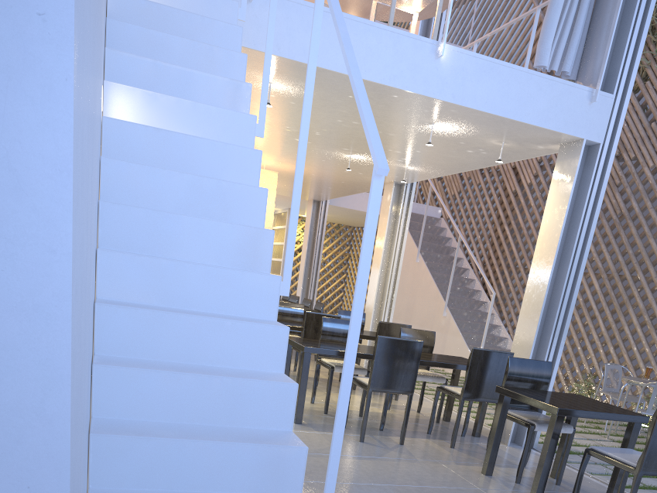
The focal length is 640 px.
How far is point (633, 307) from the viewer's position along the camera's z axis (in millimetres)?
4607

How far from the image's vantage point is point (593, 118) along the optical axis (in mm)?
2823

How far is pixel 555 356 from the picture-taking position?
2.83 meters

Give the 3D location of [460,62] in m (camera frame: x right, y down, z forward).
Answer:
(0.46, -0.59, 2.65)

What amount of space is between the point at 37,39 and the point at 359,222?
294 inches

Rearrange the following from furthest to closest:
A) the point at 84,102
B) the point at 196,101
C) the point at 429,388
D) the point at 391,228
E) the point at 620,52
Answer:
the point at 391,228 > the point at 429,388 > the point at 620,52 > the point at 196,101 > the point at 84,102

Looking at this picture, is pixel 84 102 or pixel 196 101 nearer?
pixel 84 102

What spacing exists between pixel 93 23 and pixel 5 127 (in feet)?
1.52

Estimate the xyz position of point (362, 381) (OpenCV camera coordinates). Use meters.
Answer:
(0.14, 0.50, 2.56)

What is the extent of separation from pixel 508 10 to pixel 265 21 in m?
4.78

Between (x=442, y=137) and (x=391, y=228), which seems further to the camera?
(x=391, y=228)

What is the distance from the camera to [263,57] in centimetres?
249

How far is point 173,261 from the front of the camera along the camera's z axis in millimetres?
1349

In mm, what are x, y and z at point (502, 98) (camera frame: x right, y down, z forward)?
(630, -488, 2701)

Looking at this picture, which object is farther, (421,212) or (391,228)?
(421,212)

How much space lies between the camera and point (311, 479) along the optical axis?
1.85m

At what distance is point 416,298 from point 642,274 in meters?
1.98

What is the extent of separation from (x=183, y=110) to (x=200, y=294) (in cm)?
60

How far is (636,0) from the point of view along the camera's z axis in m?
2.87

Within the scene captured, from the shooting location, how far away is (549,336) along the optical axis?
2812 millimetres

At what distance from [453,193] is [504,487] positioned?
194 inches

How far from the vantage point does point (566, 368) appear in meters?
4.91

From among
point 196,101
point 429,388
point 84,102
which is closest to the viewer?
point 84,102
